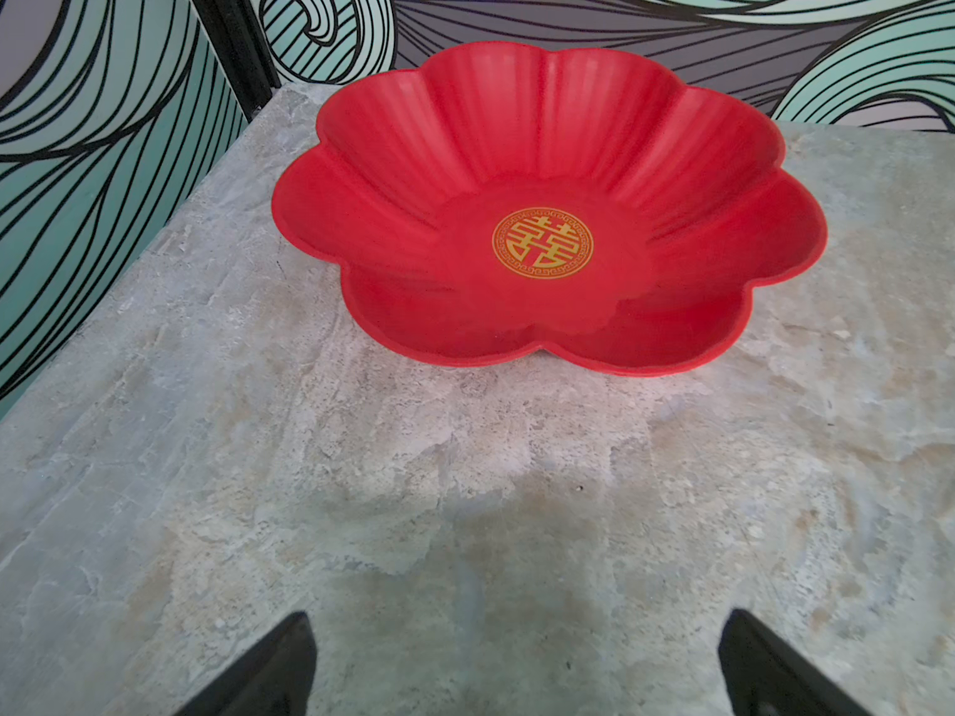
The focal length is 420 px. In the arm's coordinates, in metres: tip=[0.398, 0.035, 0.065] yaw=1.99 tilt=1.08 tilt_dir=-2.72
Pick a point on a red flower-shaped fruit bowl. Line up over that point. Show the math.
Red flower-shaped fruit bowl: at (560, 201)
Spot straight below the gripper: (513, 656)
Offset right in the image ≈ 0.032 m
Offset up in the image ≈ 0.241 m
Image right, in the arm's axes = (cos(yaw), sin(yaw)) = (cos(1.99), sin(1.99)) = (-0.407, 0.913)
Image up, in the arm's axes = (-sin(yaw), cos(yaw)) = (-0.913, -0.407)
Move = offset right * image right + offset up * image up = 0.032 * (-0.407, 0.913) + 0.241 * (-0.913, -0.407) = (-0.233, -0.069) m
New position = tip + move = (0.398, 0.035) + (-0.233, -0.069) = (0.165, -0.034) m
Length of the move = sqrt((-0.233)^2 + (-0.069)^2) = 0.243 m
Lined up before moving (within 0.02 m)? 0.243 >= 0.02, so no
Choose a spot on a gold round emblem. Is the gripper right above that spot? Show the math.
Gold round emblem: at (540, 238)
Spot straight below the gripper: (513, 656)
Offset right in the image ≈ 0.017 m
Offset up in the image ≈ 0.206 m
Image right, in the arm's axes = (cos(yaw), sin(yaw)) = (cos(1.99), sin(1.99)) = (-0.407, 0.913)
Image up, in the arm's axes = (-sin(yaw), cos(yaw)) = (-0.913, -0.407)
Move = offset right * image right + offset up * image up = 0.017 * (-0.407, 0.913) + 0.206 * (-0.913, -0.407) = (-0.195, -0.068) m
New position = tip + move = (0.398, 0.035) + (-0.195, -0.068) = (0.203, -0.033) m
Length of the move = sqrt((-0.195)^2 + (-0.068)^2) = 0.207 m
Lined up (within 0.02 m)? 0.207 >= 0.02, so no
